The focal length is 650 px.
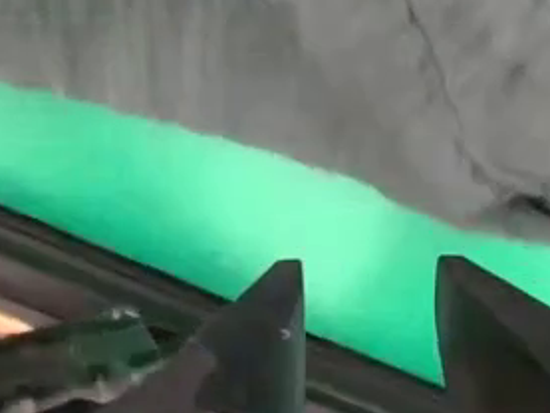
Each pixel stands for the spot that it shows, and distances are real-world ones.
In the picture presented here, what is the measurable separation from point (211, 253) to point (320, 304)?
0.113 ft

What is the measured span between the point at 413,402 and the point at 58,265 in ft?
0.361

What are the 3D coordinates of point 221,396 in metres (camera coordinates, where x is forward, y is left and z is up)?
(0.063, 0.005, -0.018)

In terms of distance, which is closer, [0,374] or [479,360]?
[479,360]

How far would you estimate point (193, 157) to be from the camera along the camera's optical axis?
0.536 feet

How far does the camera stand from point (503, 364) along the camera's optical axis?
0.255ft

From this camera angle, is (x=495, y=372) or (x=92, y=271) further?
(x=92, y=271)

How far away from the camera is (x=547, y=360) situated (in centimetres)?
6.8

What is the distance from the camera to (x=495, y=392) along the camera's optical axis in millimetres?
81

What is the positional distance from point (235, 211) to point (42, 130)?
0.173 ft

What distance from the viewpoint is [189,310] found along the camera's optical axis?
18.1 centimetres

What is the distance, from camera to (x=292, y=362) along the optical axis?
8.2cm

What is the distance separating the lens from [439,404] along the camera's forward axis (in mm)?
194

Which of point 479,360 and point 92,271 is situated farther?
point 92,271

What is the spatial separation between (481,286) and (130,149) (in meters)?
0.103

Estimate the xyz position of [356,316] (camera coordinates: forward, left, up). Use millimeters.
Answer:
(185, -24, -32)

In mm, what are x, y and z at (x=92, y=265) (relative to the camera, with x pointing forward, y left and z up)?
(178, 50, -16)

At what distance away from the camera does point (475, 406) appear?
0.288ft

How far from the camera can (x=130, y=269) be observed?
18.1 cm

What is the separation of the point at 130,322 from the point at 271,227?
0.143 ft

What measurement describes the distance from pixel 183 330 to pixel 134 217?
0.111ft
